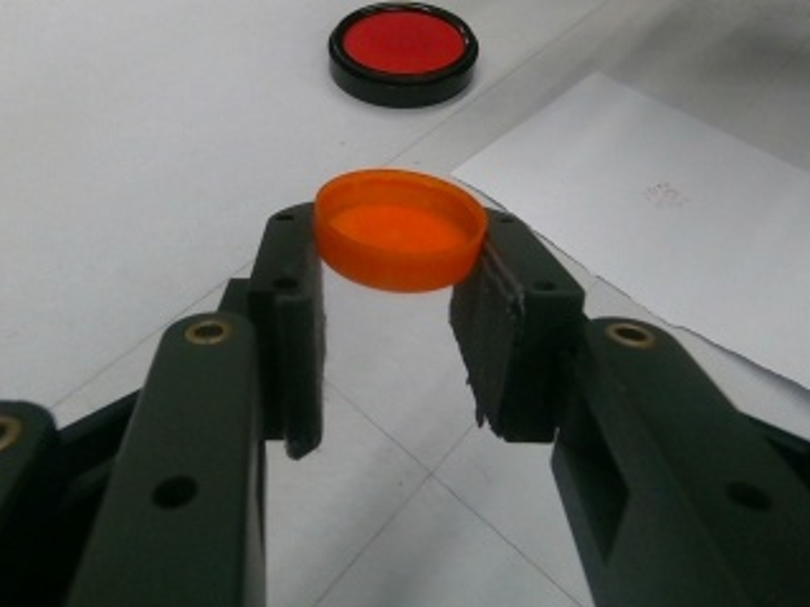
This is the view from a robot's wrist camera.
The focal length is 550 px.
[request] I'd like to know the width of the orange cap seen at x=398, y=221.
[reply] Approximately 3.2 cm
